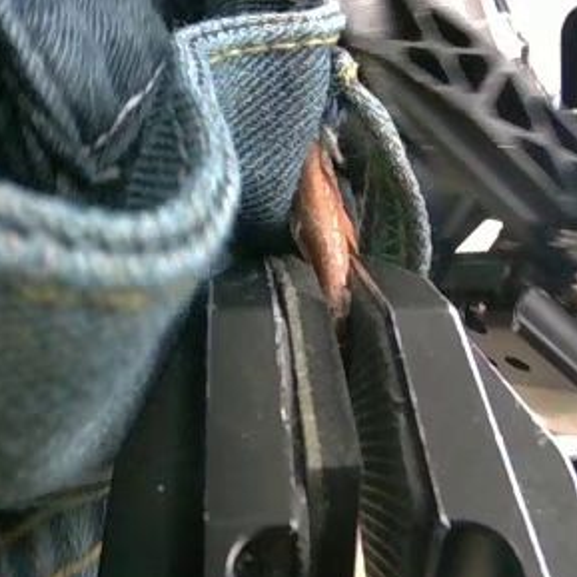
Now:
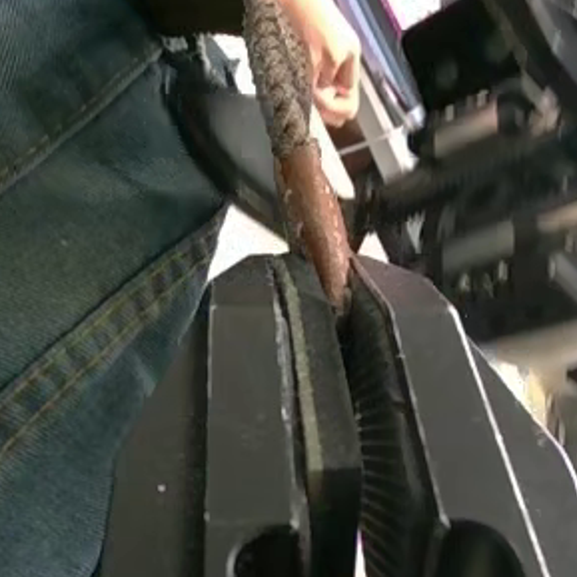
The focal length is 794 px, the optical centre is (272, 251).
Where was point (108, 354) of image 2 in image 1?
hidden
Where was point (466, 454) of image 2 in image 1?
on the gripper
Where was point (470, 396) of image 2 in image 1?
on the gripper
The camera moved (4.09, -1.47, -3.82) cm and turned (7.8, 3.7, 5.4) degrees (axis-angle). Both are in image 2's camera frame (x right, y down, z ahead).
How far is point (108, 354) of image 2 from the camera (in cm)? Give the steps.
Match in image 1: hidden, so can't triangulate
Depth ≈ 20.6 cm
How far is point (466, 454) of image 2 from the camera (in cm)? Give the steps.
Match in image 1: it moves with the camera, so can't triangulate
Depth ≈ 6.2 cm
